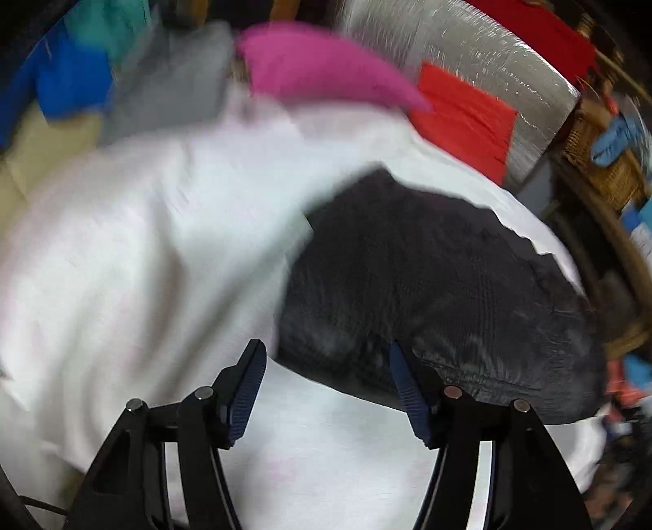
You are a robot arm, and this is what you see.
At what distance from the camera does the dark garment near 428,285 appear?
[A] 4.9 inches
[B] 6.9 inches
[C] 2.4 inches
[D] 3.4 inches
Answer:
[B] 6.9 inches
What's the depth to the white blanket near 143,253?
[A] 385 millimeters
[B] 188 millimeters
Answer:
[B] 188 millimeters
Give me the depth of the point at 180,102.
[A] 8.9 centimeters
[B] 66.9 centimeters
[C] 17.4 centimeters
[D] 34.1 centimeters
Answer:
[D] 34.1 centimeters
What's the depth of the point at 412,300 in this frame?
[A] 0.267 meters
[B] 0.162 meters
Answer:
[B] 0.162 meters
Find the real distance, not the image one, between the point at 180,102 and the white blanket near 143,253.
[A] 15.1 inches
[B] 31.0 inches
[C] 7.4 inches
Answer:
[A] 15.1 inches
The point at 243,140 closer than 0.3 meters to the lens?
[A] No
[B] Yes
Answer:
[A] No
